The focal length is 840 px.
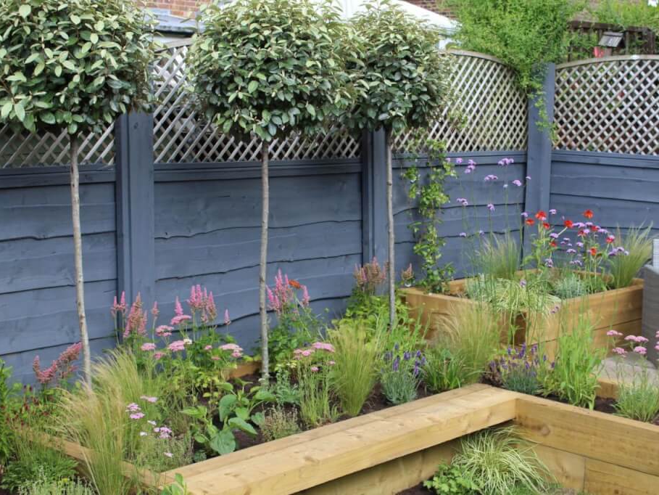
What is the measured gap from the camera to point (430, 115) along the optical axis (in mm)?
5383

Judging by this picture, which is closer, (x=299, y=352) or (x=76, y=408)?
(x=76, y=408)

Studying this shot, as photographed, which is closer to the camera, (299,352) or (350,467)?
(350,467)

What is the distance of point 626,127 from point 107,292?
4.62 metres

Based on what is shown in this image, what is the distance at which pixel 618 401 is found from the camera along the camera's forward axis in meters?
4.28

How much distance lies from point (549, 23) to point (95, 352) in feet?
14.9

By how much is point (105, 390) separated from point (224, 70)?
65.1 inches

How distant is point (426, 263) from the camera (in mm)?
6136

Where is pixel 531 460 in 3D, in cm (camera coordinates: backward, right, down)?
(-439, 106, 112)

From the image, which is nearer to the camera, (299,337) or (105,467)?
(105,467)

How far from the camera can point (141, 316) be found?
4191 mm

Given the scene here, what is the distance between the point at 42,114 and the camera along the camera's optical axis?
3.58 meters

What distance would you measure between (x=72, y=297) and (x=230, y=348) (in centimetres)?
86

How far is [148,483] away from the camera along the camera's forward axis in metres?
3.25

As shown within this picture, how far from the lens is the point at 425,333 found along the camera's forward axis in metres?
5.74

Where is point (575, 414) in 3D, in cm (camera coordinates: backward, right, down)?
(-418, 123, 83)

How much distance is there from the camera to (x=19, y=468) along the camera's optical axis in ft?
11.4

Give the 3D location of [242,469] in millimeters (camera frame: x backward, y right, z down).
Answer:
(-3380, -349, 889)

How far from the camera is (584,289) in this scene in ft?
18.6

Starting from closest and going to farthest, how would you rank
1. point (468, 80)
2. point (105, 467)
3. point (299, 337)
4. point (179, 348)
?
point (105, 467) → point (179, 348) → point (299, 337) → point (468, 80)

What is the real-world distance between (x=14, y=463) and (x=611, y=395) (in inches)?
120

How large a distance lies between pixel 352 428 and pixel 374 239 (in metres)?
2.16

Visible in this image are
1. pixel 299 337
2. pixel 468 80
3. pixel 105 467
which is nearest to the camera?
pixel 105 467
